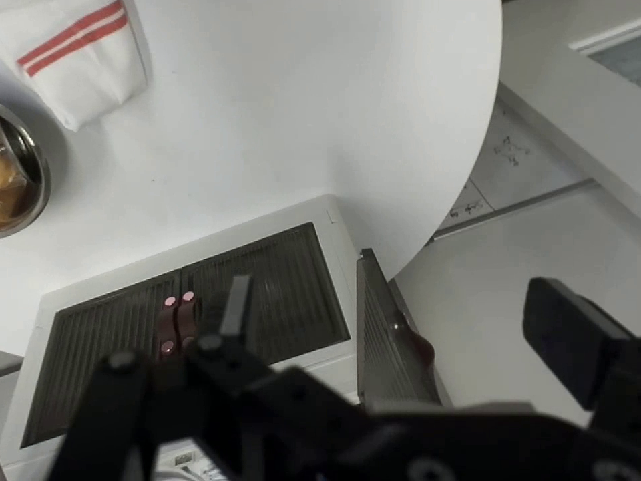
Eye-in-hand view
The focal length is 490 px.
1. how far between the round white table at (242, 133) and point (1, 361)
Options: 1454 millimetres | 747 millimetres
747 millimetres
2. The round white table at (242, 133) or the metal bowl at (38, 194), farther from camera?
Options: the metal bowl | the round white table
the round white table
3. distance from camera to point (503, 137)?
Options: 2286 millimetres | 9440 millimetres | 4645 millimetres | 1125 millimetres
1125 millimetres
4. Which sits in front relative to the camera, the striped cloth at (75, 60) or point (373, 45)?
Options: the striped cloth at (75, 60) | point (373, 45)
the striped cloth at (75, 60)
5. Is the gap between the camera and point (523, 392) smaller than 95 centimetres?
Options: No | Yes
Yes
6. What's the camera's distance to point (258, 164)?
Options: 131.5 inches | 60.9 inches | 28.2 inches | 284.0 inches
28.2 inches
